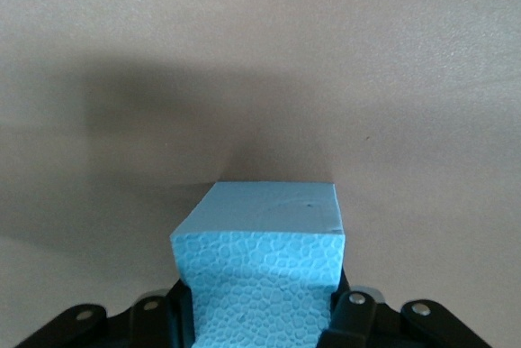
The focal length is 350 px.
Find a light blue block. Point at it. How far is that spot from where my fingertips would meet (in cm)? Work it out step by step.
Where the fingertips would meet: at (267, 268), depth ≈ 16.4 cm
Light blue block: at (258, 248), depth ≈ 11.5 cm
Forward = object depth - fingertip depth = 11.5 - 16.4 = -4.9 cm
Right of the fingertips ≈ 0.0 cm
Down from the fingertips ≈ -2.4 cm
Total distance = sqrt(forward^2 + right^2 + down^2) = sqrt((-4.9)^2 + 0.0^2 + (-2.4)^2) = 5.5 cm
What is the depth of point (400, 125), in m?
0.17
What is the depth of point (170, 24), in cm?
16.2
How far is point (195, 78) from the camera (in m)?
0.17
